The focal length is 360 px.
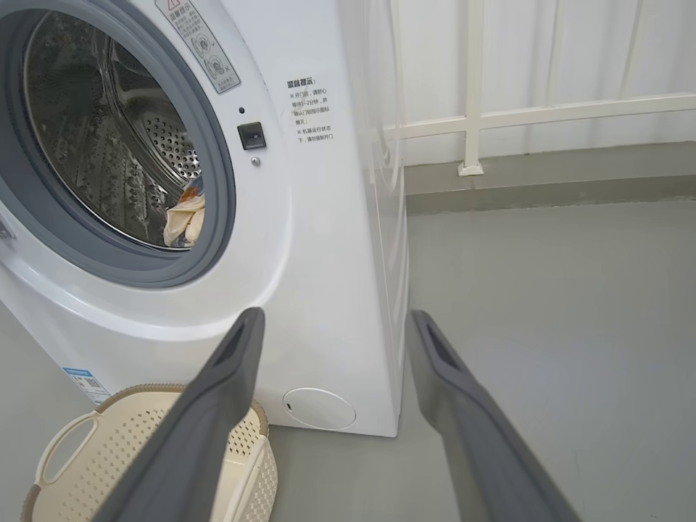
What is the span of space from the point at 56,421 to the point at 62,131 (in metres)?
0.55

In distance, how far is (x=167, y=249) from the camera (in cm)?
48.0

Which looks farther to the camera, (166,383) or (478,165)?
(478,165)

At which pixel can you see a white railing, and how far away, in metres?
(475, 109), 0.992 metres

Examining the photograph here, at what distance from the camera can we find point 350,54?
25.0 cm

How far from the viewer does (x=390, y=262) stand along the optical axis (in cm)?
42.2

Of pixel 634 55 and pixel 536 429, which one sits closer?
pixel 536 429

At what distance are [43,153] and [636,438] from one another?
2.755ft

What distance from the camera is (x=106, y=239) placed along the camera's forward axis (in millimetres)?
454

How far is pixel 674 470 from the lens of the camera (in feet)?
1.39

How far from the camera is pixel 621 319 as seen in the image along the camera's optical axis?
639 millimetres

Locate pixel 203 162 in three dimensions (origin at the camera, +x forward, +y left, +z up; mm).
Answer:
(315, 131, 89)

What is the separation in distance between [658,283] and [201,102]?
846 millimetres

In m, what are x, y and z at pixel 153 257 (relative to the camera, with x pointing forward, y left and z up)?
(0.454, 0.257, 0.004)

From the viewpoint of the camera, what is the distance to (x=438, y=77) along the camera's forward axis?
993mm

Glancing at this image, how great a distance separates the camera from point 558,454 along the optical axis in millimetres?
462

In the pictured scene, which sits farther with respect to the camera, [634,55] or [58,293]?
[634,55]

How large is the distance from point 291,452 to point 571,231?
821 mm
